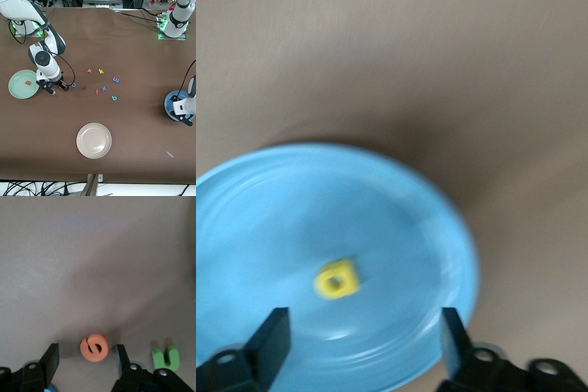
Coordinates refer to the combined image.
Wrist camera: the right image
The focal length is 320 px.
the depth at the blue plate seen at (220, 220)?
Estimated at 18.4 centimetres.
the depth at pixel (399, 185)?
Estimated at 17.8 centimetres.
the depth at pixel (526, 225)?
Estimated at 21.6 centimetres.
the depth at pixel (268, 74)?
Estimated at 16.7 centimetres.
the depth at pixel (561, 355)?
Estimated at 26.4 centimetres.
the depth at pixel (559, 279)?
Estimated at 23.6 centimetres.
